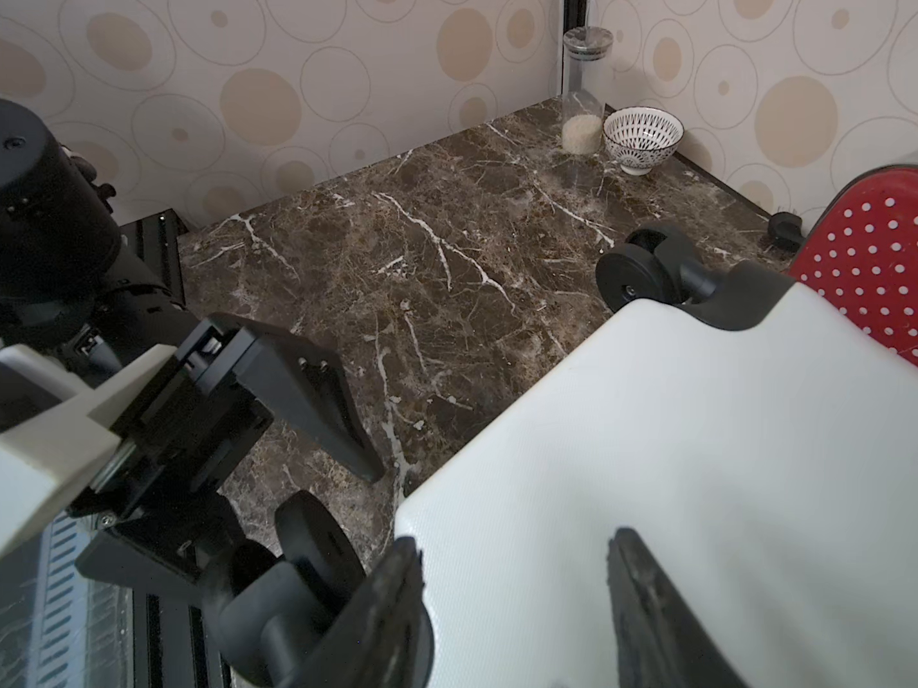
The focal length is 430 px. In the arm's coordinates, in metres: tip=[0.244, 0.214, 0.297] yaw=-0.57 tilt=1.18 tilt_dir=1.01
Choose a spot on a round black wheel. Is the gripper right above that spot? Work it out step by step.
Round black wheel: at (630, 274)
Where the gripper would land: (523, 615)
Gap right in the picture ≈ 0.065 m
Gap up in the picture ≈ 0.163 m
Picture right, in the arm's axes = (cos(yaw), sin(yaw)) = (cos(-0.57), sin(-0.57)) = (0.842, -0.540)
Picture up, in the arm's axes = (-sin(yaw), cos(yaw)) = (0.540, 0.842)
Move = gap right × picture right + gap up × picture up = 0.065 × (0.842, -0.540) + 0.163 × (0.540, 0.842) = (0.143, 0.102) m
New position = tip + move = (0.244, 0.214) + (0.143, 0.102) = (0.387, 0.316) m
Length of the move = √(0.143² + 0.102²) = 0.176 m
Lined up (within 0.02 m)? 0.176 ≥ 0.02, so no
